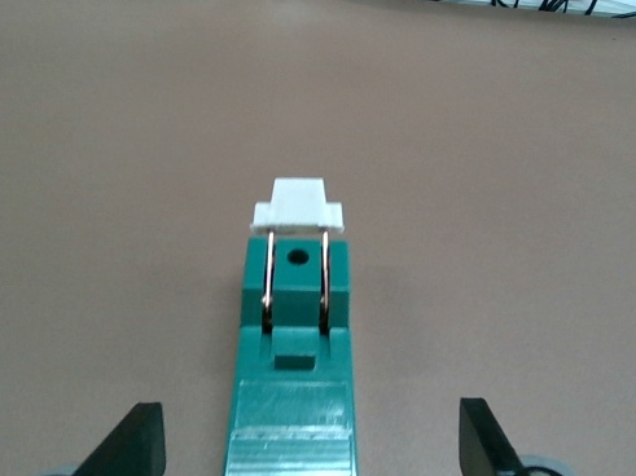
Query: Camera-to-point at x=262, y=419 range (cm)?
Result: 16.8
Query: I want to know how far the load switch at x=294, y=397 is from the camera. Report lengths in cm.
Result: 17.4
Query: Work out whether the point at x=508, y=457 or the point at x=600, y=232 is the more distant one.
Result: point at x=600, y=232
